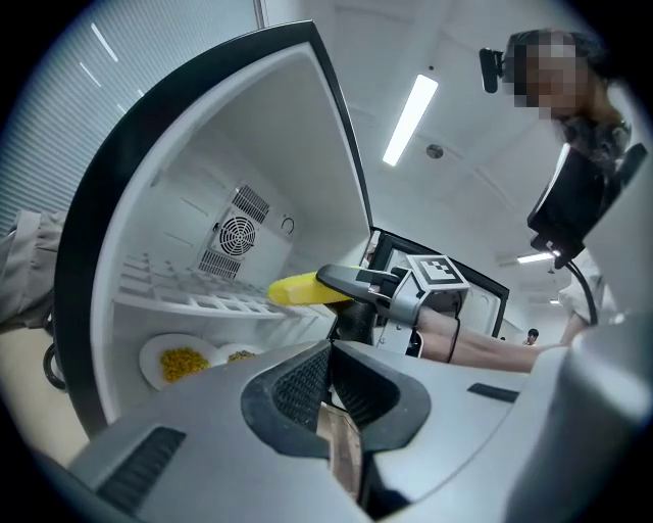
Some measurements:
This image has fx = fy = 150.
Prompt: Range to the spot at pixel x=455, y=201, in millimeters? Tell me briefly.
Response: Around 2515 millimeters.

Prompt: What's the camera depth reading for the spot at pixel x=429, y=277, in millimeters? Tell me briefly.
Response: 158 millimeters or so.

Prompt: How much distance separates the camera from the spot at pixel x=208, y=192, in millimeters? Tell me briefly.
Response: 213 millimeters or so.

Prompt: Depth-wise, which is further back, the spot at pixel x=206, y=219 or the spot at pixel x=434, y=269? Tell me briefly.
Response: The spot at pixel x=206, y=219, I'd say.

